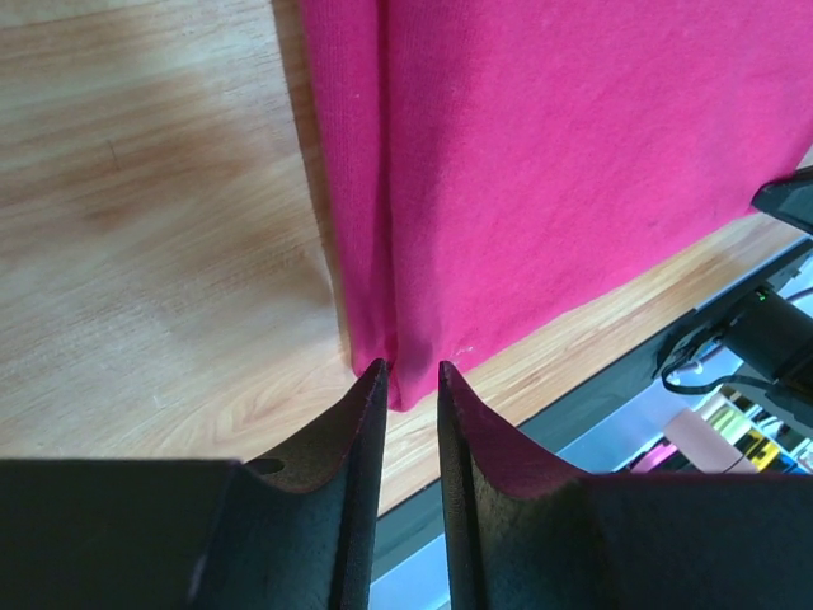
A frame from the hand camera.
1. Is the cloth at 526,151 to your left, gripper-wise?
No.
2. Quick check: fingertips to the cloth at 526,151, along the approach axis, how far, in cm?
3.4 centimetres.
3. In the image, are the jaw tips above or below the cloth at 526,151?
Below.
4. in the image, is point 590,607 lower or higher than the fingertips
Lower.
